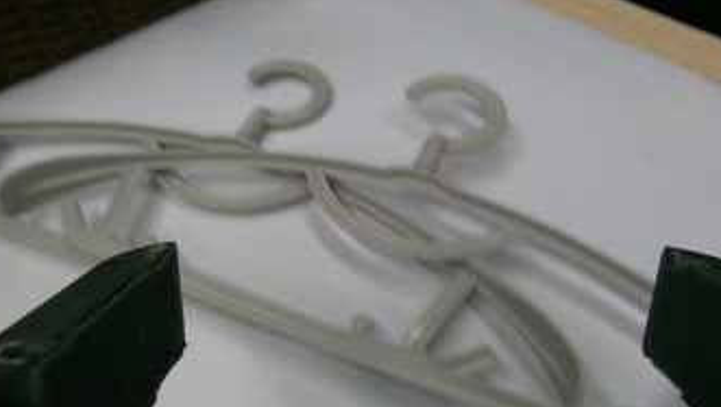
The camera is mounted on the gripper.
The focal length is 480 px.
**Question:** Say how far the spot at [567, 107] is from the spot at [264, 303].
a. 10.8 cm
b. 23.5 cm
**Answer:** b

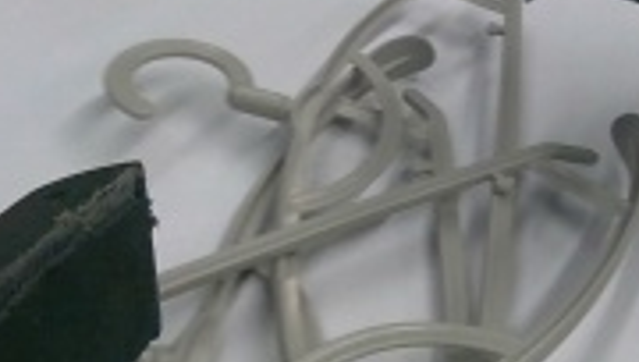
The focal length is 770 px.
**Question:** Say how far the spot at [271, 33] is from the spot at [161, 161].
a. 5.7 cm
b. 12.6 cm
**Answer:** b

